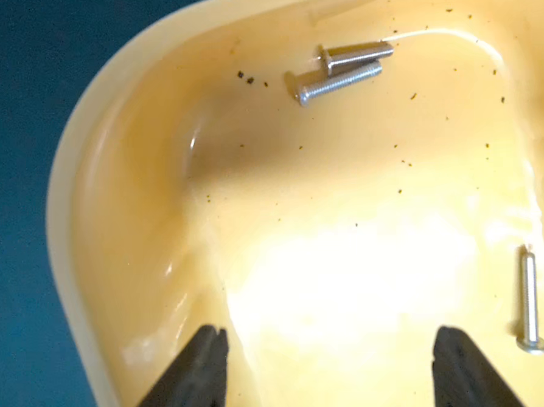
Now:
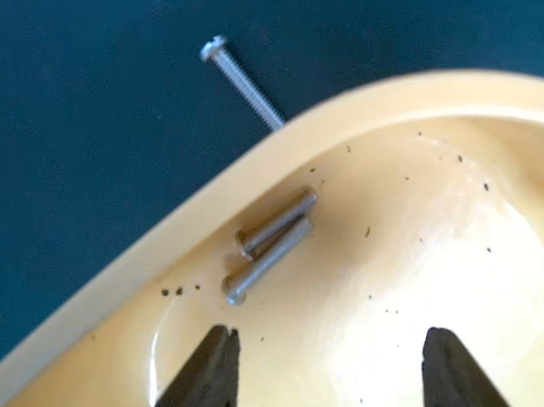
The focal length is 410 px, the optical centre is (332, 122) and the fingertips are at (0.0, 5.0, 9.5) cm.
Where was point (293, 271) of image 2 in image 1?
[346, 101]
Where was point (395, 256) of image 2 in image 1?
[424, 123]
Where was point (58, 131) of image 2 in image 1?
out of view
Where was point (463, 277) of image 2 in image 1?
[463, 158]
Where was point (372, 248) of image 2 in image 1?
[411, 109]
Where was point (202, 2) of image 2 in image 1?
out of view
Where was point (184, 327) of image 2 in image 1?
[237, 119]
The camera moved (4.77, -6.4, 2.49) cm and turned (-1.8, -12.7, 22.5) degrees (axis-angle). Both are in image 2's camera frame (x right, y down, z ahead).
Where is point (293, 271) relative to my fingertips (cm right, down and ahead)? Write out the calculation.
Same point in image 1: (346, 101)
Lens distortion: small
Without the rotation = (346, 101) rotated by (1.8, 12.7, -22.5) degrees = (425, 66)
Shift in y = 66 − 271 = -205 px
Pixels from centre = 66 − 122 = -56 px
Depth = (focal length × move down − pixels from centre × move ahead) / shift = (410 × (-6.4) − (-56) × 2.49) / (-205) = (-2624 − (-139.44)) / (-205) = -2484.56 / (-205) = 12.1 cm
Right of the camera ≈ -1.1 cm
Down from the camera ≈ 4.1 cm
Offset = (right, down, depth) − fingertips = (-1.1, 4.1, 12.1) − (0.0, 5.0, 9.5) = (-1.1, -0.9, 2.6) cm
Would closing now pinch that exact spot? no
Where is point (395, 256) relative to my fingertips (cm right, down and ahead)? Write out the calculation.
Same point in image 1: (424, 123)
Lens distortion: small
Without the rotation = (424, 123) rotated by (1.8, 12.7, -22.5) degrees = (514, 53)
Shift in y = 53 − 256 = -203 px
Pixels from centre = 53 − 122 = -69 px
Depth = (focal length × move down − pixels from centre × move ahead) / shift = (410 × (-6.4) − (-69) × 2.49) / (-203) = (-2624 − (-171.81)) / (-203) = -2452.19 / (-203) = 12.1 cm
Right of the camera ≈ 1.9 cm
Down from the camera ≈ 3.7 cm
Offset = (right, down, depth) − fingertips = (1.9, 3.7, 12.1) − (0.0, 5.0, 9.5) = (1.9, -1.3, 2.6) cm
Would closing now pinch that exact spot? no
